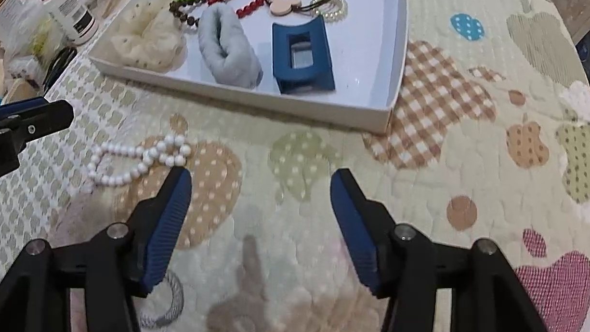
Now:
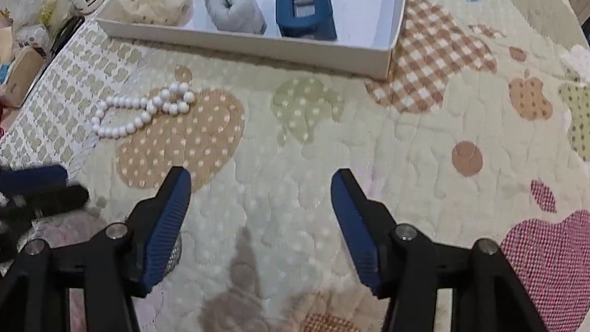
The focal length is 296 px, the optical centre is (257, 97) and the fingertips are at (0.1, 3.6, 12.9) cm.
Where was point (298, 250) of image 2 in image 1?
[297, 305]
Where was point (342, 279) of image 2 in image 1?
[337, 331]
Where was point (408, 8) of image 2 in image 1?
[408, 53]
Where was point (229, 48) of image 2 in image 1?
[224, 97]
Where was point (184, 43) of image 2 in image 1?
[179, 89]
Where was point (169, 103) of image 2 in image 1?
[165, 155]
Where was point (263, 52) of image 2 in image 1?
[260, 104]
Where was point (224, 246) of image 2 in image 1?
[225, 300]
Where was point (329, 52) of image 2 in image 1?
[328, 109]
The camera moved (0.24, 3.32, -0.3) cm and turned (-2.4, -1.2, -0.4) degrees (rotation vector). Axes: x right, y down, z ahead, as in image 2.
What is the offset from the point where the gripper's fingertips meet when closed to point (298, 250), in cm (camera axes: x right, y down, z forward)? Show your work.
Same point in image 1: (297, 305)
Lens distortion: too large to triangulate
Depth by eye ~ 16.4 cm
Right of the camera ~ 2.6 cm
Down from the camera ~ 9.5 cm
From the fingertips = (right, down, depth) - fingertips = (2.6, 9.5, 16.4) - (0.1, 3.6, 12.9) = (2.5, 5.9, 3.5) cm
Is that point where the fingertips would close? no
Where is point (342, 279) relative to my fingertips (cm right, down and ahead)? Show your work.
Same point in image 1: (337, 331)
Lens distortion: too large to triangulate
Depth by eye ~ 14.7 cm
Right of the camera ~ 5.1 cm
Down from the camera ~ 10.9 cm
From the fingertips = (right, down, depth) - fingertips = (5.1, 10.9, 14.7) - (0.1, 3.6, 12.9) = (5.0, 7.3, 1.8) cm
Is that point where the fingertips would close? no
